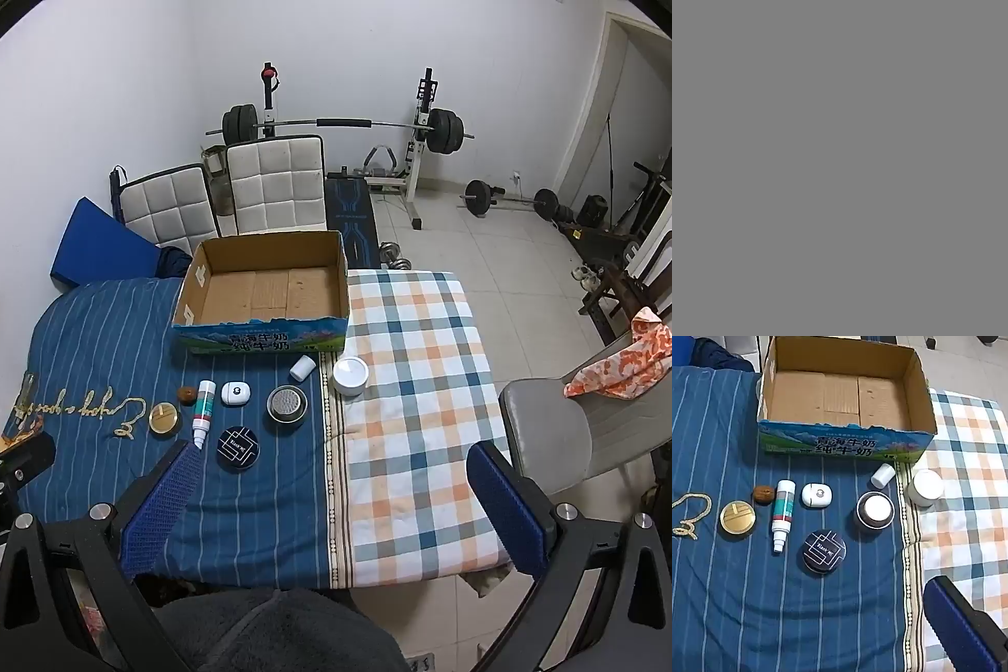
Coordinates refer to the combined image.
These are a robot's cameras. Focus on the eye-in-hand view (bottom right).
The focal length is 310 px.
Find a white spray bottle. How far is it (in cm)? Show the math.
Position in the image: (782, 515)
Edges: (777, 553), (787, 479)
Apparent span = √((787 − 777)² + (553 − 479)²) = 75 px
Real span ≈ 13.6 cm
Distance from the camera = focal length × real span ÷ apparent span = 310 × 13.6 ÷ 75 = 56.2 cm
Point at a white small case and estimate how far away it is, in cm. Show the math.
Position in the image: (816, 494)
Edges: (801, 495), (831, 495)
Apparent span = 831 − 801 = 30 px
Real span ≈ 5.7 cm
Distance from the camera = focal length × real span ÷ apparent span = 310 × 5.7 ÷ 30 = 58.9 cm
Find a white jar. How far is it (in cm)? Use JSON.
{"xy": [927, 487], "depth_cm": 56.8}
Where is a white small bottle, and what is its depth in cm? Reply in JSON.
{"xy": [882, 474], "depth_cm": 58.8}
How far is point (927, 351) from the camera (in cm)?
184.0
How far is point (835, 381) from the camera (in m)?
0.716
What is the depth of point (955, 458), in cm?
63.5
